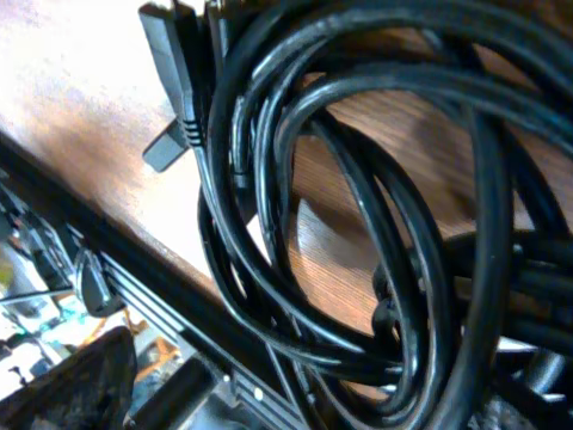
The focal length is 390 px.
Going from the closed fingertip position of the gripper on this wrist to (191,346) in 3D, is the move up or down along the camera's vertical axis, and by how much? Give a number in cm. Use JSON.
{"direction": "down", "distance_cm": 4.7}

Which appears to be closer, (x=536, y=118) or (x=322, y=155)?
(x=536, y=118)

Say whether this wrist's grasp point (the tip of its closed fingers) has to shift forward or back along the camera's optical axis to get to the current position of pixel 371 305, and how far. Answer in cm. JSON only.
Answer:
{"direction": "forward", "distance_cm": 5.4}

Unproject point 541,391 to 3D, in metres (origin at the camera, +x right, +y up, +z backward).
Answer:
(0.059, -0.041, -0.090)

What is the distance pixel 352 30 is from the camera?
7.6cm

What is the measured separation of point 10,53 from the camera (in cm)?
22.9

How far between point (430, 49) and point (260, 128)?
0.141 feet

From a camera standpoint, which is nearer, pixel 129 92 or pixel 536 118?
pixel 536 118

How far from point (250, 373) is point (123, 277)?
116mm

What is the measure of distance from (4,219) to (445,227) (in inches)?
13.62

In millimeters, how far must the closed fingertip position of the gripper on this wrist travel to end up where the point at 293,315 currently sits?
23

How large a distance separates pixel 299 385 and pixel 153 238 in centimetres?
13.2

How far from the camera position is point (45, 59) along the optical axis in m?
0.204

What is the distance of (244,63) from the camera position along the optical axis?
0.090 meters

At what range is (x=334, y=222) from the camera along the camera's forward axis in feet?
0.448

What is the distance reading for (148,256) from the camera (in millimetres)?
267

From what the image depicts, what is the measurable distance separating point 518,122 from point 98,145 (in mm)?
217

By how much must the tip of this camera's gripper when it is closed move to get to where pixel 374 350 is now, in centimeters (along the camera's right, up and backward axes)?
(2.6, -0.3, -1.2)

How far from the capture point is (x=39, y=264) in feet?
1.023

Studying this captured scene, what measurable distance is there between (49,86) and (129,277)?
127 millimetres

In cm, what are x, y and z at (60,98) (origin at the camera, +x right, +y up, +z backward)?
(-13.1, 6.8, -22.0)

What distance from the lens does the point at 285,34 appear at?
8.3 centimetres

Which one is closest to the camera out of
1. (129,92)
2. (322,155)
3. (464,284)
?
(464,284)

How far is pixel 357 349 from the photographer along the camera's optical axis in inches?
4.22

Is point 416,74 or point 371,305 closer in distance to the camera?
point 416,74

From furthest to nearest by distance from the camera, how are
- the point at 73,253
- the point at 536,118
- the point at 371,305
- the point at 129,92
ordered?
1. the point at 73,253
2. the point at 129,92
3. the point at 371,305
4. the point at 536,118

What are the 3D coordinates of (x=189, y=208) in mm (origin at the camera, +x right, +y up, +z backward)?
(-50, 3, -196)
